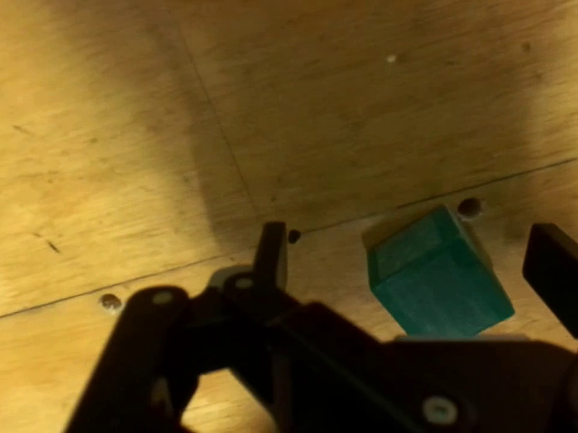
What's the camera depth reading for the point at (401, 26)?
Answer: About 5.5 in.
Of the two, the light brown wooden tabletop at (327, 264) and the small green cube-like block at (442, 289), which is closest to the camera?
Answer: The small green cube-like block is closer.
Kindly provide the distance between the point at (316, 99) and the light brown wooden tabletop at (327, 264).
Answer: Roughly 2.5 in in a straight line.
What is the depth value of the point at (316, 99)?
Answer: Around 5.9 in.
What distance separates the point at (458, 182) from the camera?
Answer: 6.1 in.
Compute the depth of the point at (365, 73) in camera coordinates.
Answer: The point at (365, 73) sits about 5.7 in away.
